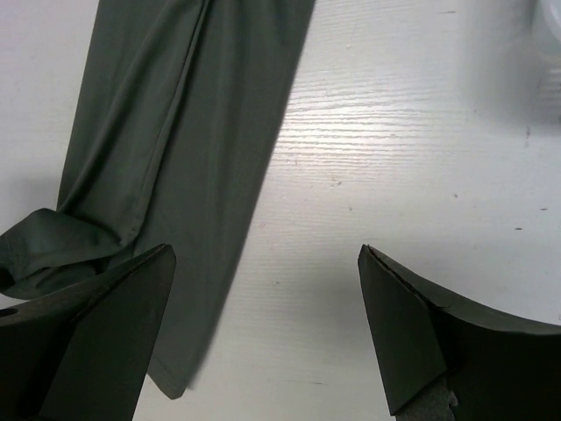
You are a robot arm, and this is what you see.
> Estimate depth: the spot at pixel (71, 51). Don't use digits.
thirty-three centimetres
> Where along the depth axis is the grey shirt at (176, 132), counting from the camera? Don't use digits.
thirty-one centimetres
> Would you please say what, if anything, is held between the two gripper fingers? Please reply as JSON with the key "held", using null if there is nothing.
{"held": null}
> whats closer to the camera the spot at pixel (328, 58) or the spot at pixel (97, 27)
the spot at pixel (328, 58)
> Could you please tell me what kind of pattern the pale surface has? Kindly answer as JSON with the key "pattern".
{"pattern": "wood grain"}
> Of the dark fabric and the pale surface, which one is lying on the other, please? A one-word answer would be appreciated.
Fabric
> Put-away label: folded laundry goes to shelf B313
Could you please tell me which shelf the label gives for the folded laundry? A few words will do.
Shelf B313
